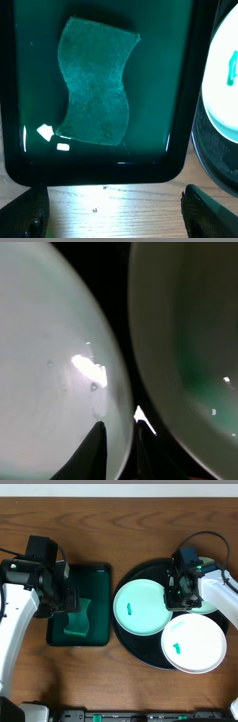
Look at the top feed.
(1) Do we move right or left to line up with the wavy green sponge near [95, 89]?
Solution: left
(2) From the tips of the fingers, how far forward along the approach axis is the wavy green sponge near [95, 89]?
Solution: 125mm
